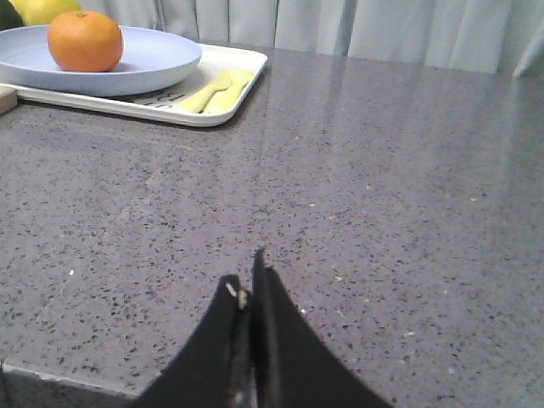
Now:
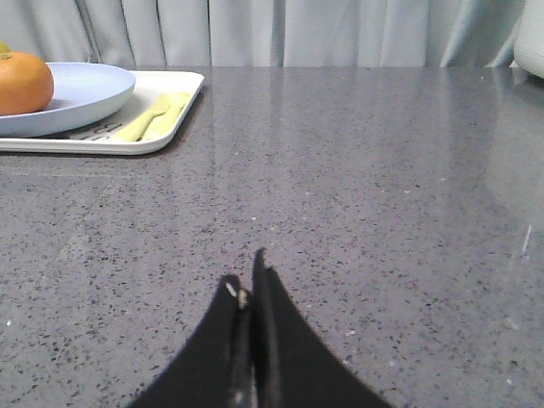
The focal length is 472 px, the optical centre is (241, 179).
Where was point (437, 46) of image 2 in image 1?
[513, 53]
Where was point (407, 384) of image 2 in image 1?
[465, 394]
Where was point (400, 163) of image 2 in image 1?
[466, 169]
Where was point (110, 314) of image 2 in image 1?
[168, 278]
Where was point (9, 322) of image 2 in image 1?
[71, 272]
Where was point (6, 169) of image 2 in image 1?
[72, 125]
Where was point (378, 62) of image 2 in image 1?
[447, 62]
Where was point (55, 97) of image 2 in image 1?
[122, 60]
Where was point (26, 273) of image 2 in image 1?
[89, 227]
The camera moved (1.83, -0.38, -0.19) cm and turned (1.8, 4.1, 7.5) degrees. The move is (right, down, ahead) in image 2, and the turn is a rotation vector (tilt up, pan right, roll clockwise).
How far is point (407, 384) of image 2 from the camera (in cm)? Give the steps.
Same point in image 1: (465, 394)
Lens distortion: small
Without the rotation = (465, 394) rotated by (-1.8, -4.1, -7.5) degrees = (454, 376)
Shift in x = 454 - 407 = 47 px
Pixels from centre = 454 - 241 = 213 px
Depth = (focal length * move right - pixels from centre * move ahead) / shift = (472 * 1.83 - 213 * (-0.19)) / 47 = (863.76 - (-40.47)) / 47 = 904.23 / 47 = 19.2 cm
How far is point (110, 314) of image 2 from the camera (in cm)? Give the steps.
Same point in image 1: (168, 278)
Lens distortion: small
Without the rotation = (168, 278) rotated by (-1.8, -4.1, -7.5) degrees = (147, 306)
Shift in x = 147 - 110 = 37 px
Pixels from centre = 147 - 241 = -94 px
Depth = (focal length * move right - pixels from centre * move ahead) / shift = (472 * 1.83 - (-94) * (-0.19)) / 37 = (863.76 - 17.86) / 37 = 845.9 / 37 = 22.9 cm
